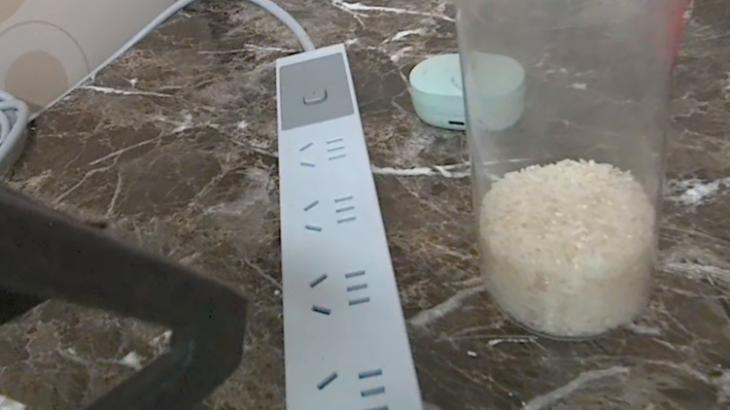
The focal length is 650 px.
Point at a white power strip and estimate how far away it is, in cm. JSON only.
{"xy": [356, 408], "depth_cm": 20.5}
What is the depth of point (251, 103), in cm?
42.7
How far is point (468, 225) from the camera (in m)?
0.298
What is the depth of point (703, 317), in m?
0.237
